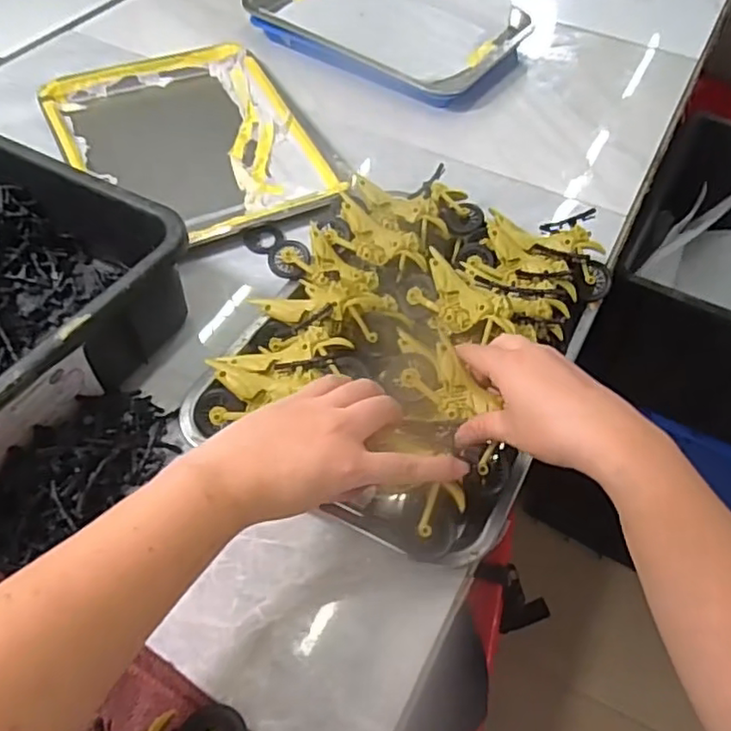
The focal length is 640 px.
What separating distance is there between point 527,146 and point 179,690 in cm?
65.1

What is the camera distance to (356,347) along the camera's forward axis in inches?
20.66

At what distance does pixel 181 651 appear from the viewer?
1.369ft

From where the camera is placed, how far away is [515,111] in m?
0.79

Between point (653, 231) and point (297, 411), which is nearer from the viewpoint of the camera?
point (297, 411)

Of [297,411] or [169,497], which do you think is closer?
[169,497]

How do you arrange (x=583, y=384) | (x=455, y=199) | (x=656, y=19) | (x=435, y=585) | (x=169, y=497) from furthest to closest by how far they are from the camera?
(x=656, y=19) > (x=455, y=199) > (x=435, y=585) > (x=583, y=384) > (x=169, y=497)

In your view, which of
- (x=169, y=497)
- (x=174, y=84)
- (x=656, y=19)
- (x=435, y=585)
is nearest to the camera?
(x=169, y=497)

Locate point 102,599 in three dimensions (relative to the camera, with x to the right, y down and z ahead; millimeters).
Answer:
(-117, 105, 292)

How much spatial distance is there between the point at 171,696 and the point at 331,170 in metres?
0.53

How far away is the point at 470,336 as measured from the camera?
0.52m

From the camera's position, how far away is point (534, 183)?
2.348 ft

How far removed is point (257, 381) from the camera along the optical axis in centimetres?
48.5

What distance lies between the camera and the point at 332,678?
40.3cm

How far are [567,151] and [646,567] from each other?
1.767 ft

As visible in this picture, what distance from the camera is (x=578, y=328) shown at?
1.855 ft

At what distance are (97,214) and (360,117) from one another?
0.34 metres

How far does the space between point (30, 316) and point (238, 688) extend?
14.75 inches

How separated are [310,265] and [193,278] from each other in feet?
0.39

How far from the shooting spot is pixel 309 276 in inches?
23.04

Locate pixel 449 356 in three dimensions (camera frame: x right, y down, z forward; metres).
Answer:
(0.061, -0.006, 0.455)

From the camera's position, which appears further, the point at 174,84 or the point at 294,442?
the point at 174,84

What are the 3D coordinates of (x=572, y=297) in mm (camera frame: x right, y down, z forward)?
(185, -61, 557)
